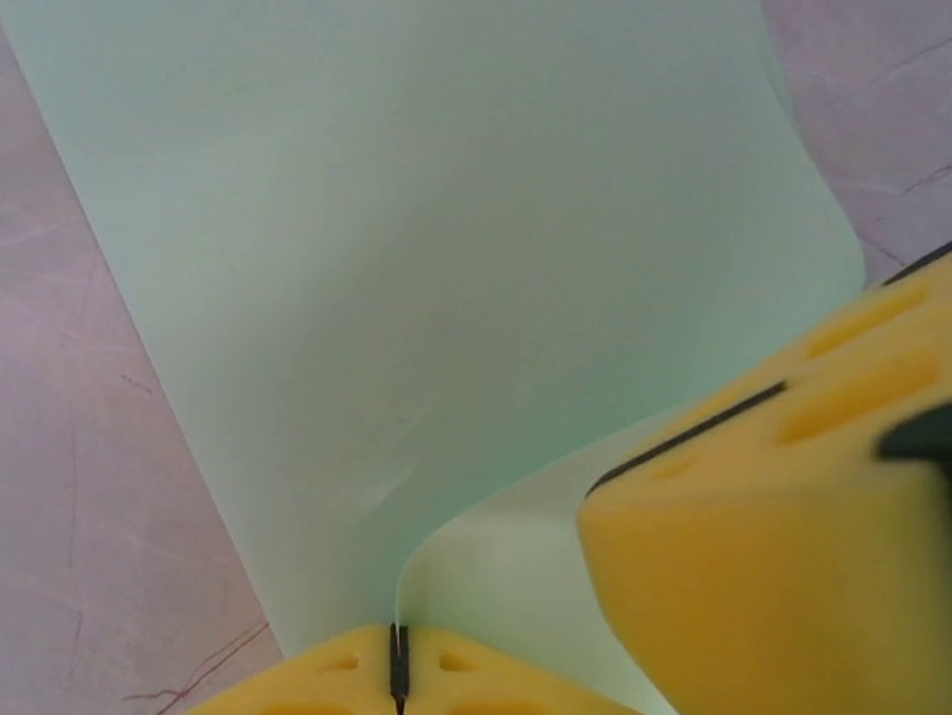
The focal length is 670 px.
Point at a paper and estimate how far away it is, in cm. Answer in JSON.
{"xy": [427, 243], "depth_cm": 9.1}
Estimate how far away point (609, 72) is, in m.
0.091
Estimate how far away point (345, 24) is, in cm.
8.7
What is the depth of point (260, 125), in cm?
8.7
